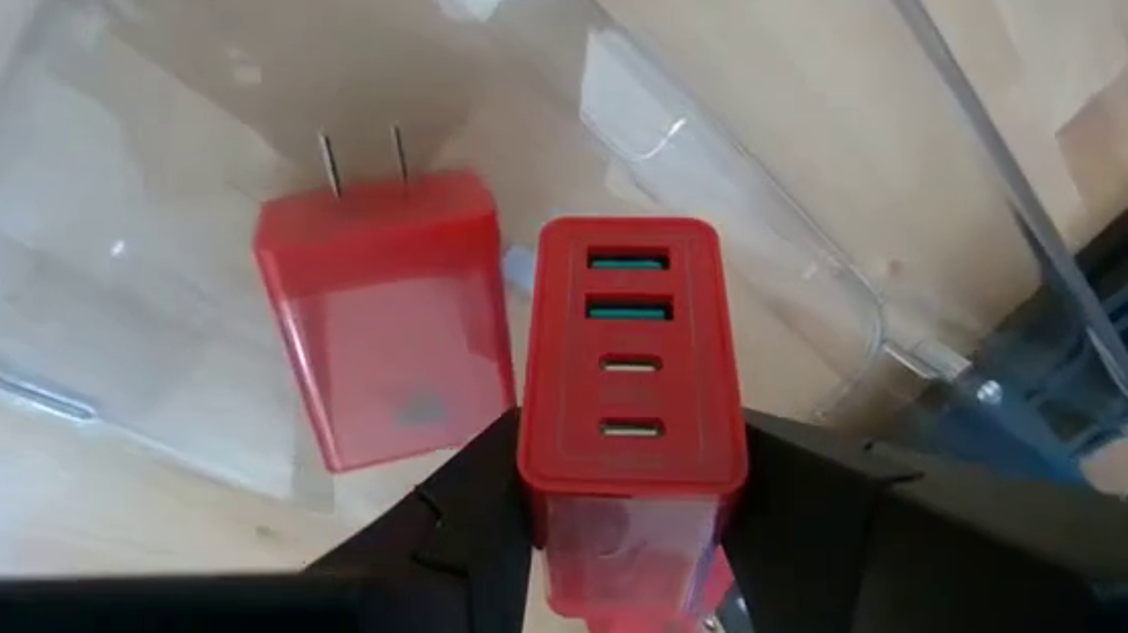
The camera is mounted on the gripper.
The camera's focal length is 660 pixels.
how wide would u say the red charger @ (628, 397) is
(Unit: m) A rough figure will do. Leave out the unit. 0.03
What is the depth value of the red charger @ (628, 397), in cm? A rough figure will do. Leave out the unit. 8
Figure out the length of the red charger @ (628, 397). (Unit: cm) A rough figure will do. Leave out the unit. 6
